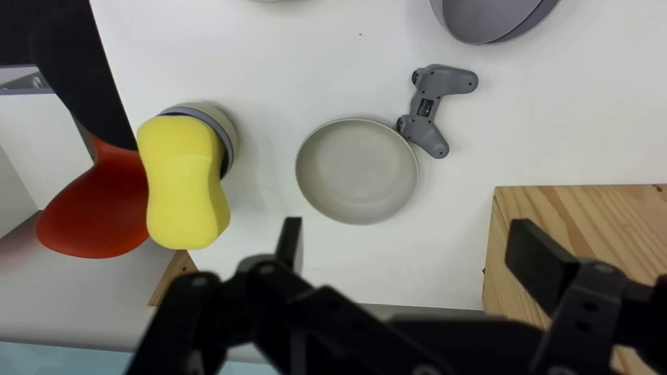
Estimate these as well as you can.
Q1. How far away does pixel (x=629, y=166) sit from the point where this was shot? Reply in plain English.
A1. Pixel (x=629, y=166) appears at a camera distance of 0.671 metres.

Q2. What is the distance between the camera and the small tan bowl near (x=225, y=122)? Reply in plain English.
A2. The picture puts the small tan bowl near (x=225, y=122) at a depth of 0.673 metres.

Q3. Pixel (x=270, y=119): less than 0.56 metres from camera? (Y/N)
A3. N

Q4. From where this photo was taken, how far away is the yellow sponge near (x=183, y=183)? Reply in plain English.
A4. The z-distance from the camera to the yellow sponge near (x=183, y=183) is 0.623 metres.

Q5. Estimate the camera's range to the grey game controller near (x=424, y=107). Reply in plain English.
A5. As far as I can tell, the grey game controller near (x=424, y=107) is 0.629 metres from the camera.

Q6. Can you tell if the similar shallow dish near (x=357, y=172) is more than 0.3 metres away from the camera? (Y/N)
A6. Y

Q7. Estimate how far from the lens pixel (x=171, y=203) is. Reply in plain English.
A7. Pixel (x=171, y=203) is at a depth of 0.632 metres.

